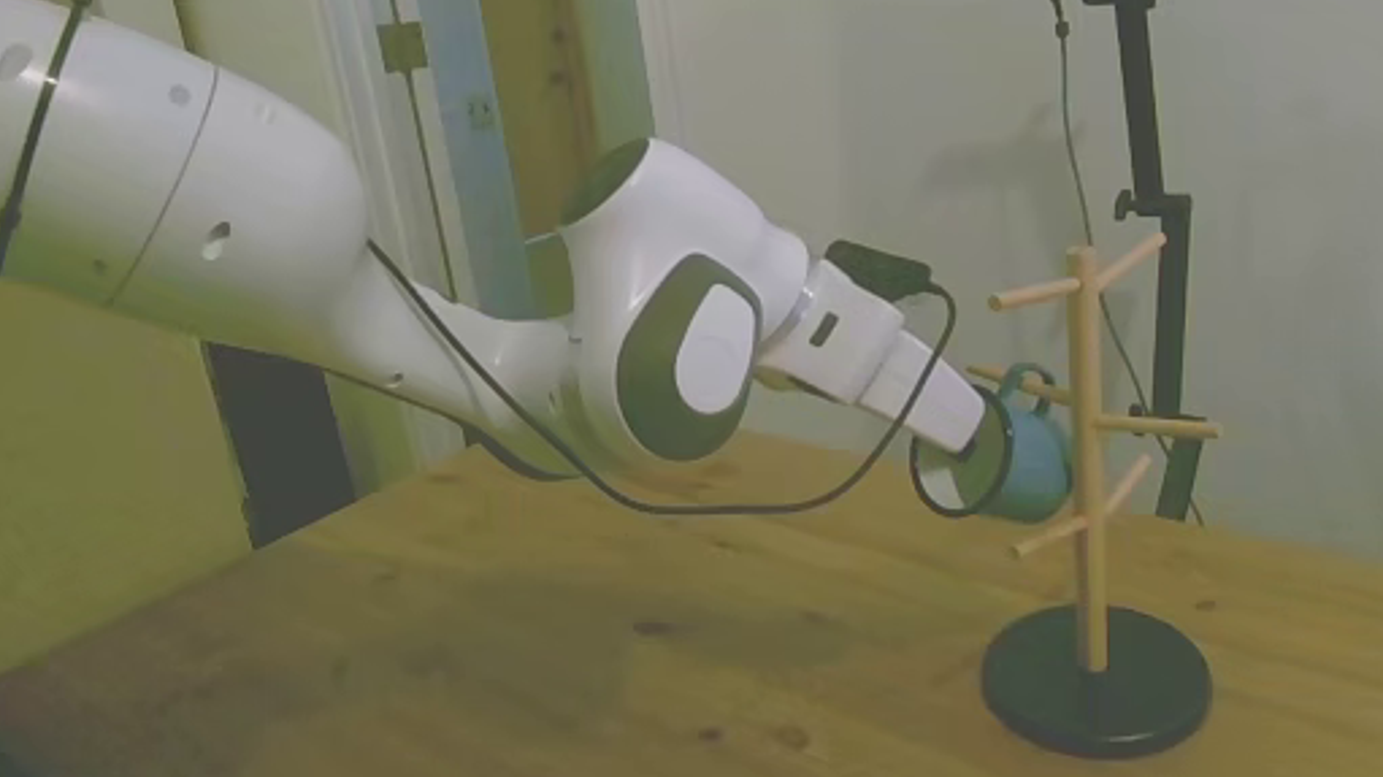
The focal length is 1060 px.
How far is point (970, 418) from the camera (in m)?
0.62
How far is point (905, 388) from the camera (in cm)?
60.5
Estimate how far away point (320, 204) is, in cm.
44.4
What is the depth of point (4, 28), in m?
0.39
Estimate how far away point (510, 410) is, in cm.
61.3
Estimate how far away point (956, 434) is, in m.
0.62
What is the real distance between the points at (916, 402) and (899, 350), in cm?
3.1
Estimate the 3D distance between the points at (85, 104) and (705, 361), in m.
0.30
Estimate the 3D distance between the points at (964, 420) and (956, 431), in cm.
0.8
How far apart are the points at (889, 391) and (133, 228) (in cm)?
38.2
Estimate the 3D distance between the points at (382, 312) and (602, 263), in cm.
12.0
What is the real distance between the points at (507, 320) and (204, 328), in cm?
20.6
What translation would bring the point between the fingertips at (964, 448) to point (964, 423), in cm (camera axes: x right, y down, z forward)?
-3.0, -3.7, -14.1
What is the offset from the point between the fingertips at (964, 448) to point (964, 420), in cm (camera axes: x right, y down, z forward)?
-3.0, -3.9, -14.2
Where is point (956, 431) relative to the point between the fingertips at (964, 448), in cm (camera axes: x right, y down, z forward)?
-3.5, -3.3, -14.3
